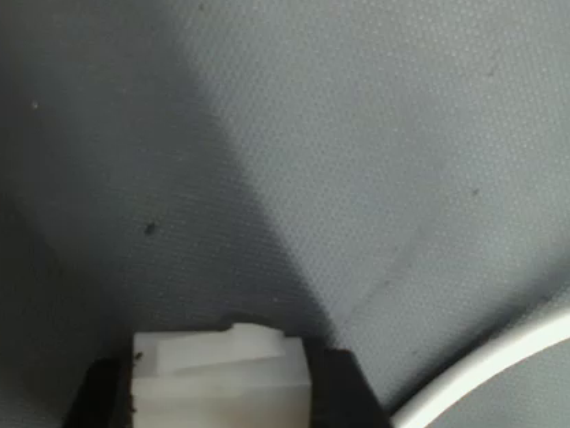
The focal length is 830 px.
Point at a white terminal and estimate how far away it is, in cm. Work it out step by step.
Position in the image: (220, 397)
Endpoints: (134, 425), (309, 414)
Apparent span = √((309 − 134)² + (425 − 414)²) = 175 px
Real span ≈ 2.3 cm
Distance from the camera = focal length × real span / apparent span = 830 × 2.3 / 175 = 10.9 cm
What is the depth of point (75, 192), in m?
0.108
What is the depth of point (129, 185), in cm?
10.8
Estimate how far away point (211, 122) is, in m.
0.104
